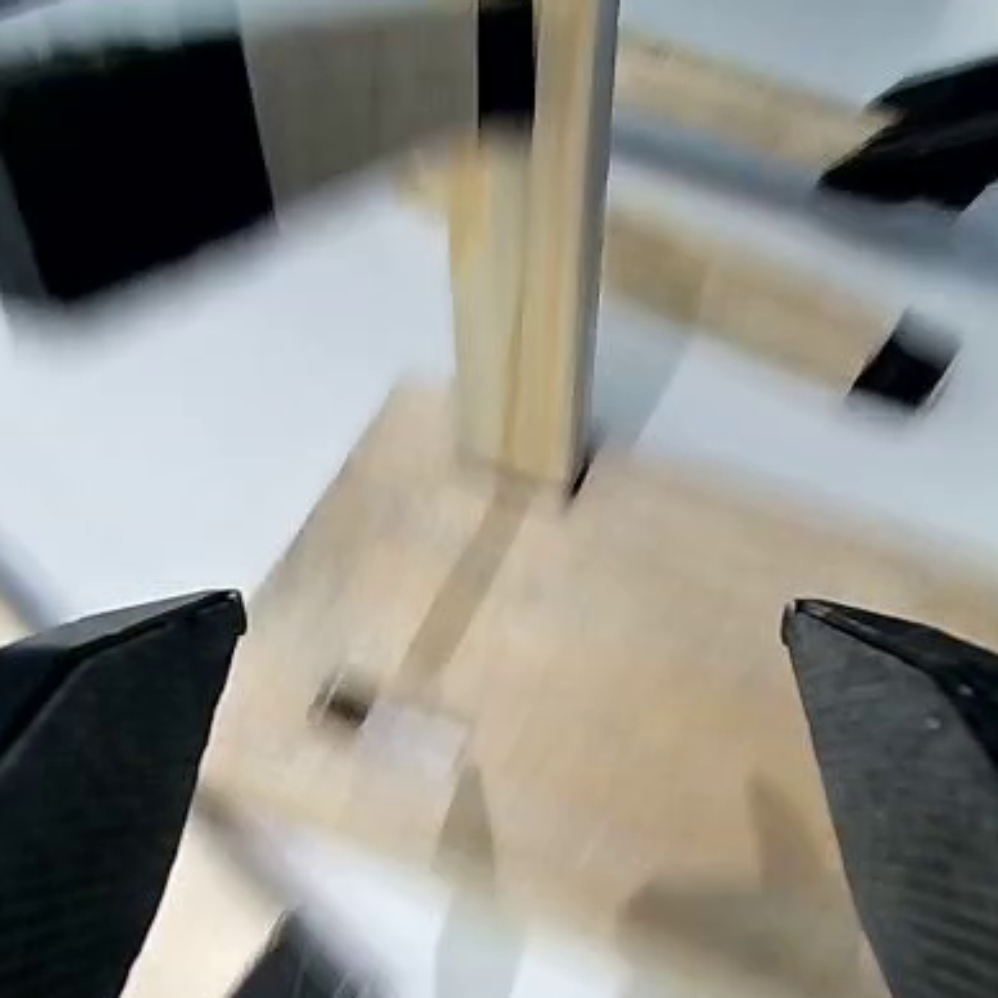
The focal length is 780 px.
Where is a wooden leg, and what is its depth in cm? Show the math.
Position in the image: (523, 204)
Edge pixels: (448, 205), (603, 205)
Span in pixels = 603 - 448 = 155 px
Real span ≈ 3.8 cm
Distance = focal length × real span / span in pixels = 780 × 3.8 / 155 = 19.1 cm
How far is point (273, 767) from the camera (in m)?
0.196
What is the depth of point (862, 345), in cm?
30.4
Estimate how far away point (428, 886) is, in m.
0.190
